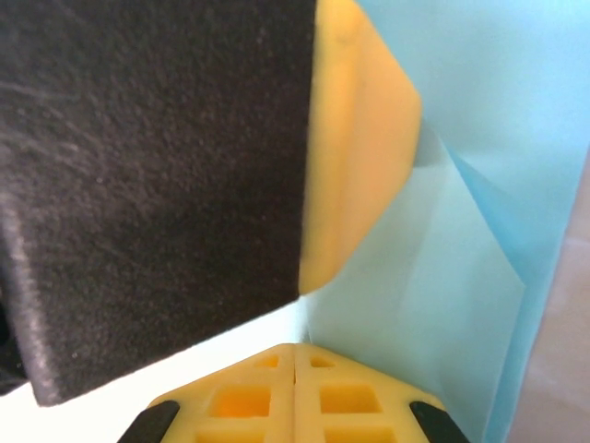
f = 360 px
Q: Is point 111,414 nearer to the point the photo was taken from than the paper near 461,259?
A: Nope
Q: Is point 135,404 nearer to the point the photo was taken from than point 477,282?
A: Nope
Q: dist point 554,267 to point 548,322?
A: About 1.0 cm
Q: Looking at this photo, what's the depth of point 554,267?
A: About 6.2 cm
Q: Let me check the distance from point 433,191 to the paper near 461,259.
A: About 1.5 cm
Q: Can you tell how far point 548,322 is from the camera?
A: About 6.3 cm
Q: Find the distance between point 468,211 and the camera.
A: About 7.0 cm
